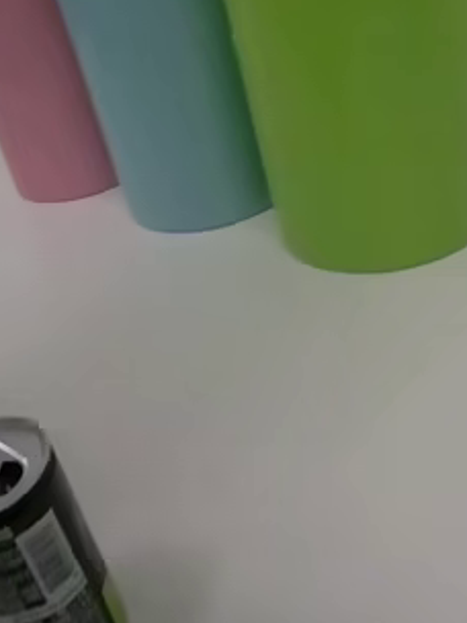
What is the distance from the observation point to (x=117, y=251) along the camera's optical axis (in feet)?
2.072

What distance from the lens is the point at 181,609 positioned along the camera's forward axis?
0.340 m

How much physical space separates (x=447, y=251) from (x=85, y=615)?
0.332 m

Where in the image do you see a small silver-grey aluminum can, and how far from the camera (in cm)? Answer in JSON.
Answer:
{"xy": [19, 556], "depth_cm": 27.5}

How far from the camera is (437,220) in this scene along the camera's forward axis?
1.676ft

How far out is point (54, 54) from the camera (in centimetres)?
65.8

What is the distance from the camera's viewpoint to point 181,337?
512mm

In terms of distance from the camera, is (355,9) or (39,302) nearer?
(355,9)

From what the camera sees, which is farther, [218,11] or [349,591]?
[218,11]

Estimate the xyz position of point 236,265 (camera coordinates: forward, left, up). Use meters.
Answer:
(0.574, -0.002, 0.033)

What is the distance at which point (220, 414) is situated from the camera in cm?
44.2

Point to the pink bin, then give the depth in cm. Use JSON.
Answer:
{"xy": [29, 54], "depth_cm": 65.6}

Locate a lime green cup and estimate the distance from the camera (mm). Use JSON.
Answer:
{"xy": [363, 54], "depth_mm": 448}

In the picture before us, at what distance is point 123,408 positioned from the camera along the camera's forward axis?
0.462m

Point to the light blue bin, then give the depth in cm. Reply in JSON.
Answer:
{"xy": [166, 64], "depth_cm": 55.6}

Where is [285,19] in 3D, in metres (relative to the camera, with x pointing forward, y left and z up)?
(0.450, -0.029, 0.164)

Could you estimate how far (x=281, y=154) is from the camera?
1.697ft

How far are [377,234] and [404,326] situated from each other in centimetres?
6.9

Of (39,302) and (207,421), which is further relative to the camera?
(39,302)

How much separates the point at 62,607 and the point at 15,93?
50.3 cm

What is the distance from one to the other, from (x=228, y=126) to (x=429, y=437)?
0.960 ft
